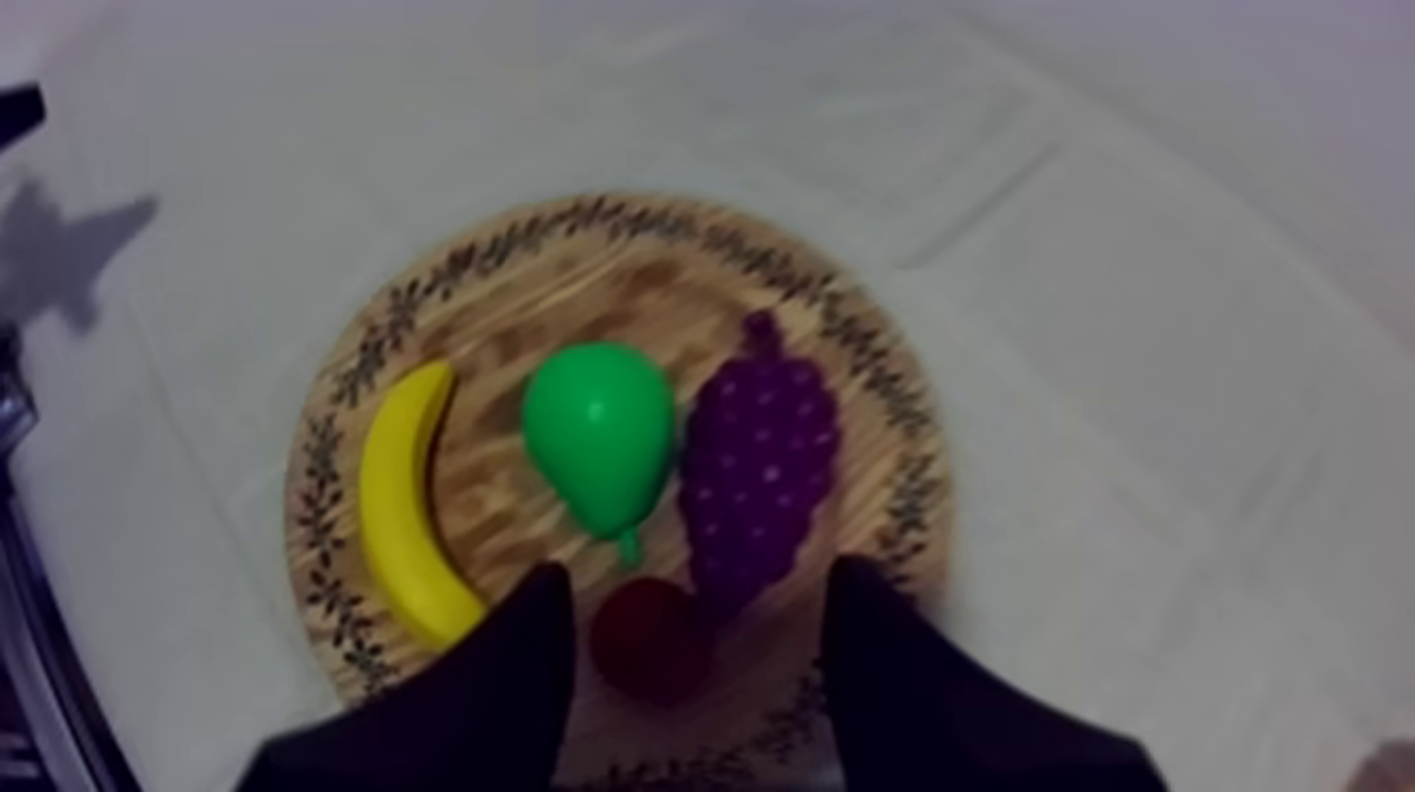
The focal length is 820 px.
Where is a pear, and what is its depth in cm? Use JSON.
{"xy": [601, 432], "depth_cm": 31.5}
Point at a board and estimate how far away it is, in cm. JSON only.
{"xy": [485, 285], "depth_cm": 39.5}
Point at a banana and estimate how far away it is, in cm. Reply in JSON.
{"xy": [405, 527], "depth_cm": 31.2}
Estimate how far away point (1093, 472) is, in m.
0.36
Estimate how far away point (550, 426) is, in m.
0.32
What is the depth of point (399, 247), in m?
0.41
